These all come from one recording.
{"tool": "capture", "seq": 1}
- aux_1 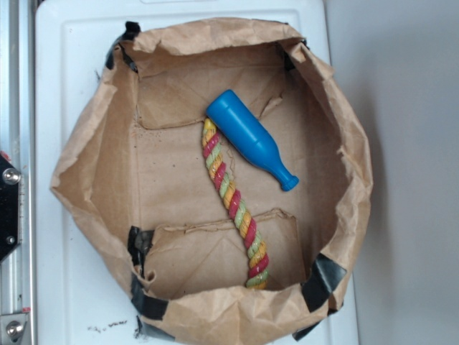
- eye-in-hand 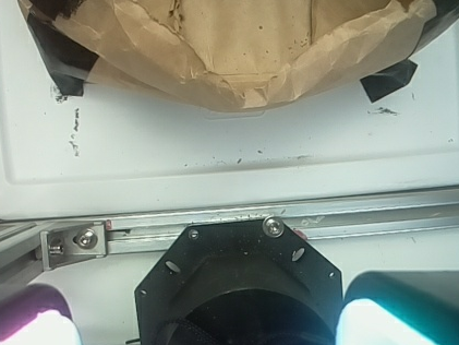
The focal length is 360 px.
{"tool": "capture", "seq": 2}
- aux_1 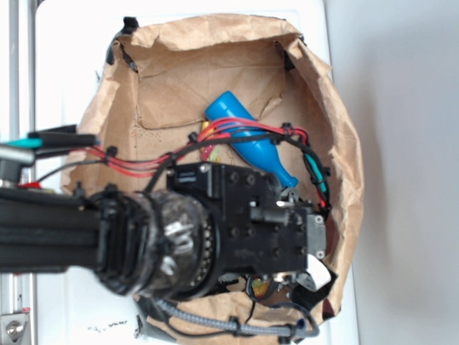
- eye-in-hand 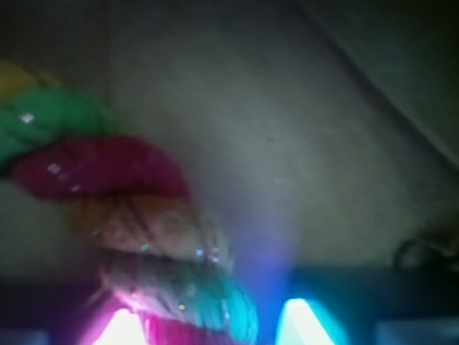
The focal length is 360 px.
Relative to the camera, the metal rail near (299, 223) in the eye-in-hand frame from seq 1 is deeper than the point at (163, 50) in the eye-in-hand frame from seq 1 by 14.8 centimeters.
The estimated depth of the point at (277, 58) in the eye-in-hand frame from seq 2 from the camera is 8.1 centimeters.
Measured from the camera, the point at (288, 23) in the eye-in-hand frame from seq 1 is 27.9 centimeters away.
